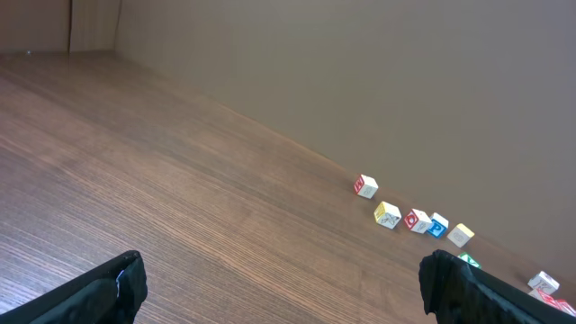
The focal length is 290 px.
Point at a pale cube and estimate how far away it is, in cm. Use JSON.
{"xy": [387, 212], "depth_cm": 48.2}
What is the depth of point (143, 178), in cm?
35.3
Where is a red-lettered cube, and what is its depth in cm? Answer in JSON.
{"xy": [364, 184], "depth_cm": 53.8}
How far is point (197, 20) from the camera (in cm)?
58.5
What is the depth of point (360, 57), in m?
0.541
